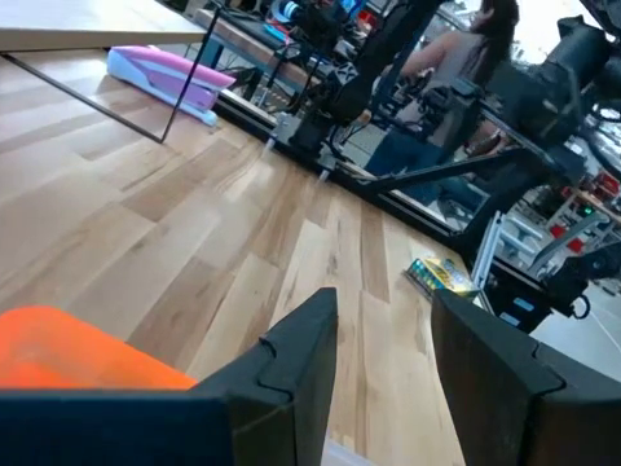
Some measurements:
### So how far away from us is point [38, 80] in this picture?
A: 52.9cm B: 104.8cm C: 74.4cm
A

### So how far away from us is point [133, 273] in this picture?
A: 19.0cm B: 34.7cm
B

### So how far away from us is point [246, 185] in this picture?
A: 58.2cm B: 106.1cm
A

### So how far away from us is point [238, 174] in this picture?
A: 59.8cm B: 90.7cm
A

